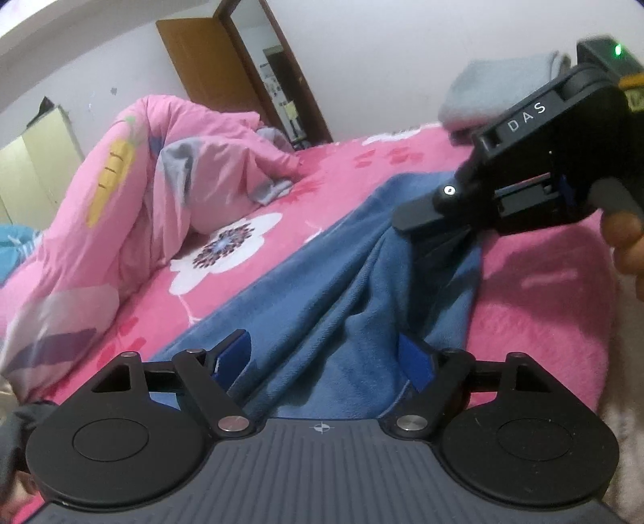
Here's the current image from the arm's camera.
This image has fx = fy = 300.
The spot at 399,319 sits 147 millimetres from the camera.
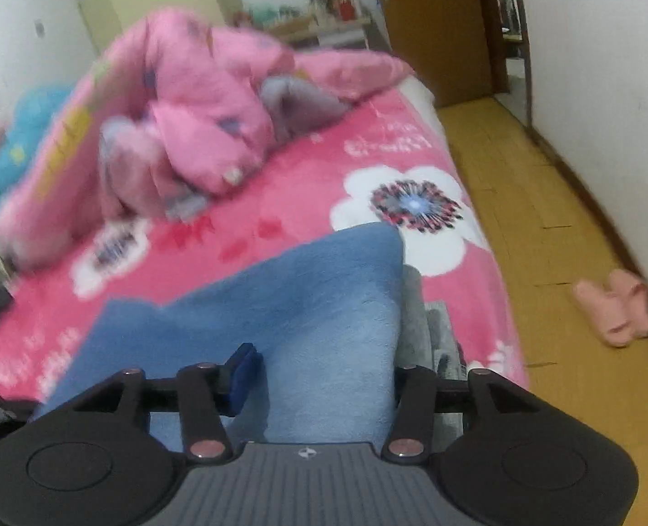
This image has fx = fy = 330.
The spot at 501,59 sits 1761 millimetres from the camera.
